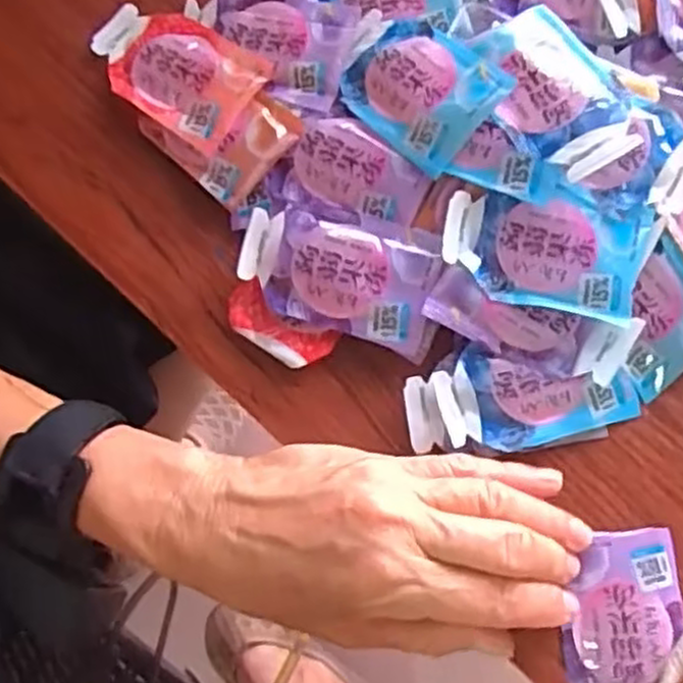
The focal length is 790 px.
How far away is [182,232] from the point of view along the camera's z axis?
332mm

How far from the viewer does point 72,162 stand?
0.342 metres

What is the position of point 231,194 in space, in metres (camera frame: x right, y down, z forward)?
(-0.045, -0.060, 0.326)

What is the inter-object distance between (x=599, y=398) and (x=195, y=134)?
199 mm

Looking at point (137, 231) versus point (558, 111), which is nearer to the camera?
point (558, 111)

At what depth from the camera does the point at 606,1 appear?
0.326 metres

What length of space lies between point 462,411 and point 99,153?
189mm

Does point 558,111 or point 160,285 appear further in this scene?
point 160,285

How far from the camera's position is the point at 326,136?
326 millimetres

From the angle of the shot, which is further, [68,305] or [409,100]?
[68,305]

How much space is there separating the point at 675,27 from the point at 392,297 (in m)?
0.162

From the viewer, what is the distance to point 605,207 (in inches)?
12.09

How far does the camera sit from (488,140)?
1.004ft

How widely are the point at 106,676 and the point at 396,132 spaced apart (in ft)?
1.272

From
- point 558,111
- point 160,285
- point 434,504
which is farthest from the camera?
point 160,285

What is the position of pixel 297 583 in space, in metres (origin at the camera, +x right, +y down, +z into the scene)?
(-0.015, 0.084, 0.271)

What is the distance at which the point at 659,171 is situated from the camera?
0.305 meters

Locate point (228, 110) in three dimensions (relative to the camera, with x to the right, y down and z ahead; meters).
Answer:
(-0.047, -0.096, 0.330)

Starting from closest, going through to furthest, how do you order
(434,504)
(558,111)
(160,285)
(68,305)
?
(434,504) → (558,111) → (160,285) → (68,305)

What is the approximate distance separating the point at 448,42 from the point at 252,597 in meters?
0.231

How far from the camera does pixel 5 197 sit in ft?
1.407

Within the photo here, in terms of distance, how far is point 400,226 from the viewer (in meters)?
0.314

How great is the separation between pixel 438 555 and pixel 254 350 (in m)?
0.113
